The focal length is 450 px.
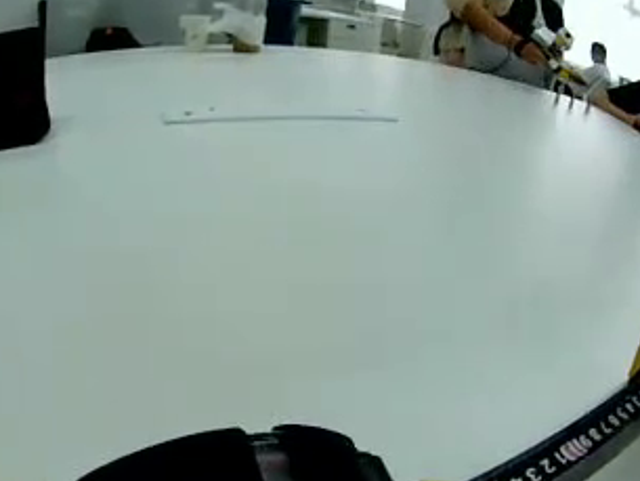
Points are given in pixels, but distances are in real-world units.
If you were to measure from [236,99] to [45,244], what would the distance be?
370mm

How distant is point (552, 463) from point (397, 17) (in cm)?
615.3

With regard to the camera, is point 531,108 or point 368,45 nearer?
point 531,108

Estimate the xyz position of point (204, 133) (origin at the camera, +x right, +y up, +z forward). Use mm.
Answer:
(-119, 115, 447)

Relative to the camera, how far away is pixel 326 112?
557 millimetres

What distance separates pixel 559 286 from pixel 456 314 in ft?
0.377

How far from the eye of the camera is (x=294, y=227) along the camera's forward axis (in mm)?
308

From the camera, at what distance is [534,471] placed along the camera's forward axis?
0.167m

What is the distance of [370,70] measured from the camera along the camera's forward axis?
90.2 centimetres

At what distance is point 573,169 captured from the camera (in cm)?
59.2

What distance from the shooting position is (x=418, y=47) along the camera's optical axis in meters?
5.298

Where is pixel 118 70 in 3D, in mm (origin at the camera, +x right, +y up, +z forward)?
(-344, 312, 688)

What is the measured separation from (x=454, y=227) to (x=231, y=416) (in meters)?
0.245

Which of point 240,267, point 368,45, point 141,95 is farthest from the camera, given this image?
point 368,45

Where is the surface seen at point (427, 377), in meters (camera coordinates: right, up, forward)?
(0.056, -0.067, 0.213)

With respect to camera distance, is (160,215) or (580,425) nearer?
(580,425)

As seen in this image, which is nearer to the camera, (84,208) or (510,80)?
(84,208)

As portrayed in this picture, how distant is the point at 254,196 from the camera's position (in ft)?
1.111

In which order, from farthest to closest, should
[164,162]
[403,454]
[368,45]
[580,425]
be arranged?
[368,45]
[164,162]
[580,425]
[403,454]

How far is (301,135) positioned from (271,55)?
0.517m

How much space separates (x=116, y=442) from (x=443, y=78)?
3.383 ft

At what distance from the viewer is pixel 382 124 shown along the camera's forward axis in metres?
0.559

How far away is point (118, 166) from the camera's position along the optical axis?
1.170 feet
